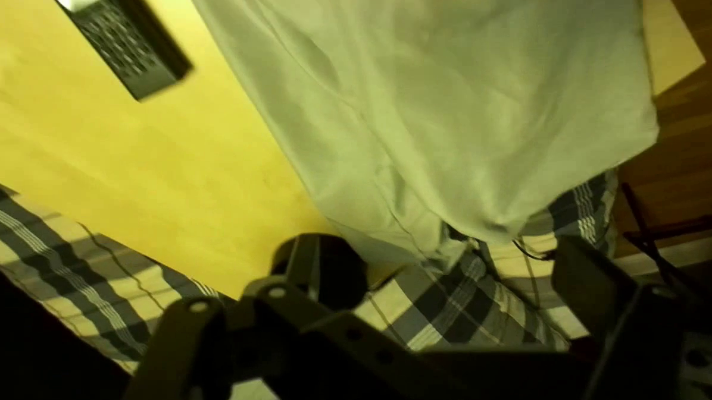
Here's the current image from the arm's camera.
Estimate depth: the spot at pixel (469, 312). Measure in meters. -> 1.044 m.
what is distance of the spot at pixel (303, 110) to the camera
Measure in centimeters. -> 39.4 cm.
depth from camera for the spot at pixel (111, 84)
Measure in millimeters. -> 382 mm.
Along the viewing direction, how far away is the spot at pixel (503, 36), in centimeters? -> 35.0 cm.
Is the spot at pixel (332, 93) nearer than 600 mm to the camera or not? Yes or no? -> Yes.
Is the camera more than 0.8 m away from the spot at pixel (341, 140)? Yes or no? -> No.
